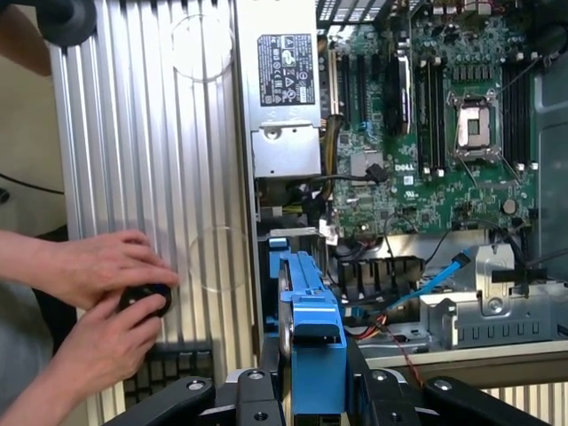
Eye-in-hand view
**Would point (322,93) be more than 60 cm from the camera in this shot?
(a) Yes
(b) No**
b

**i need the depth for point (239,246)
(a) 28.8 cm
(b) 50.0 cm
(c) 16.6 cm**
b

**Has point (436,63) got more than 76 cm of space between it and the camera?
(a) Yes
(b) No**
b

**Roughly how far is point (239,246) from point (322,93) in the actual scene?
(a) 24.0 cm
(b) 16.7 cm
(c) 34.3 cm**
a

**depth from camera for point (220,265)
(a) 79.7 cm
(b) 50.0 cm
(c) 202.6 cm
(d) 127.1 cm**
b

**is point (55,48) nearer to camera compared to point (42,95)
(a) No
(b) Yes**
b

